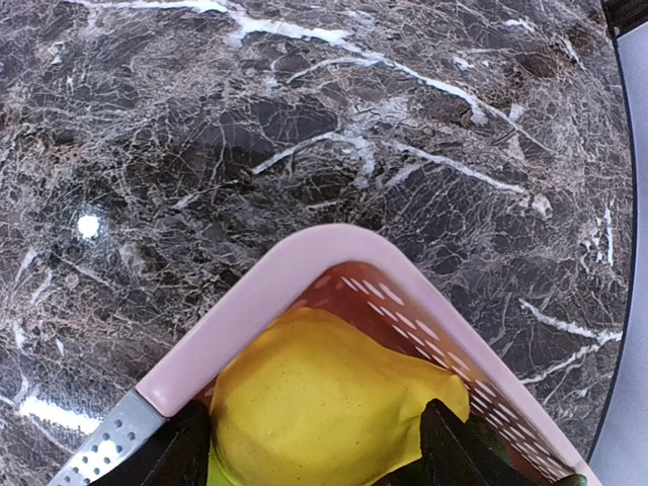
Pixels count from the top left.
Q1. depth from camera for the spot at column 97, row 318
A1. About 6 in from the camera.

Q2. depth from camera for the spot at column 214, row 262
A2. About 6 in from the camera.

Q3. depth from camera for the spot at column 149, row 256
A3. About 6 in from the camera.

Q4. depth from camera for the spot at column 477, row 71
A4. About 7 in from the camera.

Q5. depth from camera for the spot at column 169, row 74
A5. About 6 in from the camera.

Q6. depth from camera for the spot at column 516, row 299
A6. About 7 in from the camera.

